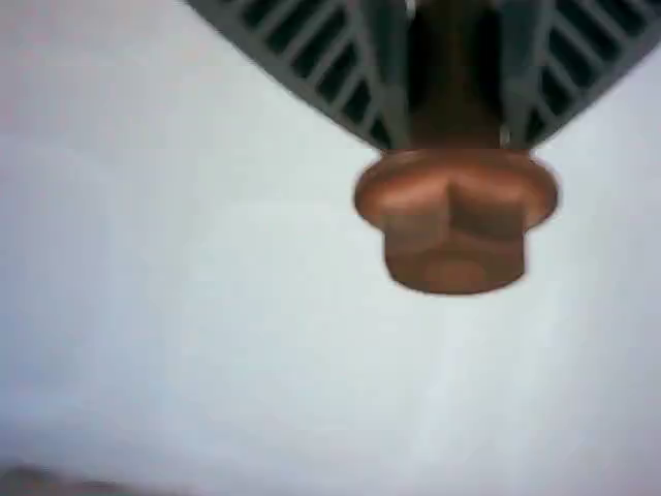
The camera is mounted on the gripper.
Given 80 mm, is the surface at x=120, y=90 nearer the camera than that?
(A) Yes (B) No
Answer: B
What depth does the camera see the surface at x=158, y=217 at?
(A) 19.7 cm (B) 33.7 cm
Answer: A
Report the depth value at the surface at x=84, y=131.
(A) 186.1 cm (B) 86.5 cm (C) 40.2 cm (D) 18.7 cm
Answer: D
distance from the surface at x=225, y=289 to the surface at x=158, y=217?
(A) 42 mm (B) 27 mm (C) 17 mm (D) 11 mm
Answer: A
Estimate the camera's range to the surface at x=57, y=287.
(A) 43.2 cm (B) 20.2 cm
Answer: B
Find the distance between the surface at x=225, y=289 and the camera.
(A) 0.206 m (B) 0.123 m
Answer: A
